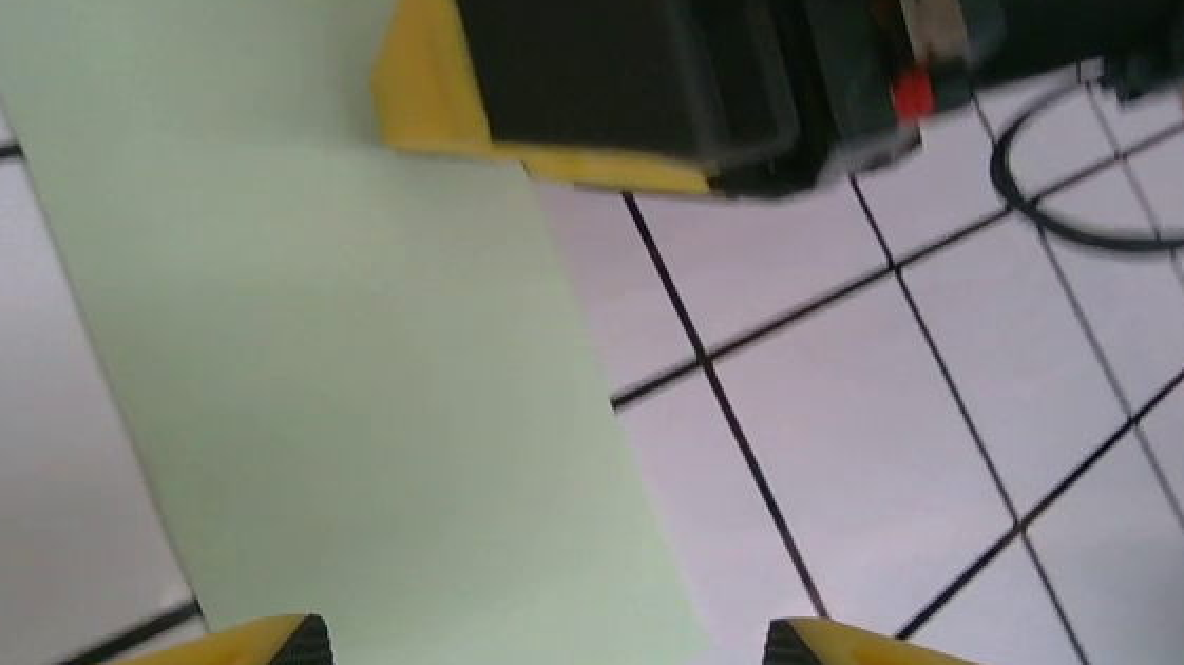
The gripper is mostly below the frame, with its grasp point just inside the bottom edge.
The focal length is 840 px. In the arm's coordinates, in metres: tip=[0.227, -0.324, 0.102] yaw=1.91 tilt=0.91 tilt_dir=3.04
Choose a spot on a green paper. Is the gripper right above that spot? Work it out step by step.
Green paper: pixel (340, 340)
Spot straight below the gripper: (324, 647)
Gap right in the image: about -0.002 m
Gap up in the image: about 0.066 m
Image right, in the arm's axes = (cos(yaw), sin(yaw)) = (cos(1.91), sin(1.91)) = (-0.333, 0.943)
Image up, in the arm's axes = (-sin(yaw), cos(yaw)) = (-0.943, -0.333)
Move = gap right * image right + gap up * image up = -0.002 * (-0.333, 0.943) + 0.066 * (-0.943, -0.333) = (-0.062, -0.024) m
Goal = tip + move = (0.227, -0.324) + (-0.062, -0.024) = (0.165, -0.348) m
Distance to move = sqrt((-0.062)^2 + (-0.024)^2) = 0.066 m
Lined up (within 0.02 m)? 0.066 >= 0.02, so no
